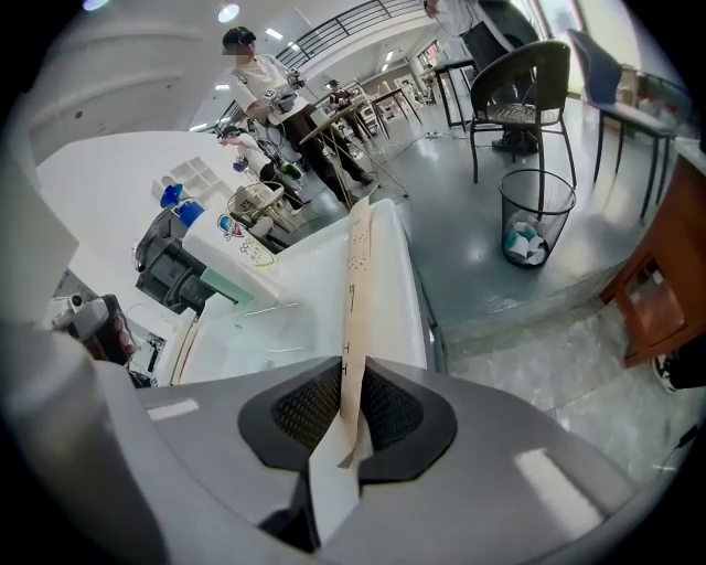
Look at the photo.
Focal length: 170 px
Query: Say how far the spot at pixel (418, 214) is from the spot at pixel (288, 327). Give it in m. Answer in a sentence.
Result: Between the spot at pixel (418, 214) and the spot at pixel (288, 327), the distance is 0.93 meters.
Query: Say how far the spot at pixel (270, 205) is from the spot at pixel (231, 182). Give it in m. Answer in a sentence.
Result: Between the spot at pixel (270, 205) and the spot at pixel (231, 182), the distance is 2.16 meters.
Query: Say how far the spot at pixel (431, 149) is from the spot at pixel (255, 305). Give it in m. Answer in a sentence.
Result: Between the spot at pixel (431, 149) and the spot at pixel (255, 305), the distance is 1.88 meters.
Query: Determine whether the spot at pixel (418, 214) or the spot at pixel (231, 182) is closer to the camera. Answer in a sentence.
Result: Comparing how far the spot at pixel (418, 214) and the spot at pixel (231, 182) are from the camera, the nearer is the spot at pixel (418, 214).
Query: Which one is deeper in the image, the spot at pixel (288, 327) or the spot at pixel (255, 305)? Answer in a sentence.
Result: Of the spot at pixel (255, 305) and the spot at pixel (288, 327), the more remote from the camera is the spot at pixel (255, 305).
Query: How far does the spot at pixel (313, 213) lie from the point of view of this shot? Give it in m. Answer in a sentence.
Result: The camera sees the spot at pixel (313, 213) at a depth of 1.77 meters.
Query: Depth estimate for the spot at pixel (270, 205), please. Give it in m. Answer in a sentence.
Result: The spot at pixel (270, 205) appears at a camera distance of 1.22 meters.
